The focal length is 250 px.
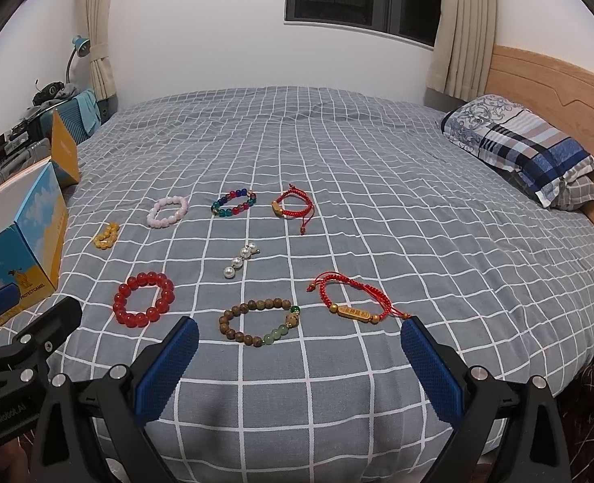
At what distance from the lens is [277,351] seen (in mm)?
183

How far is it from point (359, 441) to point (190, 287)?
0.21m

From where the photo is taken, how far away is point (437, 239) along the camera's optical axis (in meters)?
0.32

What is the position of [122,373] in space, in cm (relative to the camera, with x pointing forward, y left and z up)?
(6.0, 5.9, -4.4)

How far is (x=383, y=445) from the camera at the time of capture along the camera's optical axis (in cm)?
13.1

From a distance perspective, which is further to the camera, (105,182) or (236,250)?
(105,182)

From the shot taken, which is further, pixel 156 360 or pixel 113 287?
pixel 113 287

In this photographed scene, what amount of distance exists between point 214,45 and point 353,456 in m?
1.43

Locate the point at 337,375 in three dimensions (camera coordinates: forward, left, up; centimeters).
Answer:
(16.8, -3.1, -10.1)

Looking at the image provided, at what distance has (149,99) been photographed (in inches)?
40.30

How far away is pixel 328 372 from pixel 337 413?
1.31 inches

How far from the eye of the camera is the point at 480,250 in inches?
11.92

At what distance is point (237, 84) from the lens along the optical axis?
3.427 ft

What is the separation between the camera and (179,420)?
132mm

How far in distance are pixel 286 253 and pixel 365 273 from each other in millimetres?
91

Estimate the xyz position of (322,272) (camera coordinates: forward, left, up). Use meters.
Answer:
(0.252, -0.026, -0.032)

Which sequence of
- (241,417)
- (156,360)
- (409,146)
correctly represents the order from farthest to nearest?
1. (409,146)
2. (241,417)
3. (156,360)

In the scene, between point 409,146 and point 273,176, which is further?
point 409,146

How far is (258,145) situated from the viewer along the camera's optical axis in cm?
59.9

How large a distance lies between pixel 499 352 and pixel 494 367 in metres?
0.02

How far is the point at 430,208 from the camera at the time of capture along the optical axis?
1.242 ft

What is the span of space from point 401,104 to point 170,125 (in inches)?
41.25

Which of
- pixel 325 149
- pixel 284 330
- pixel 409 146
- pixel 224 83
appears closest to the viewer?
pixel 284 330
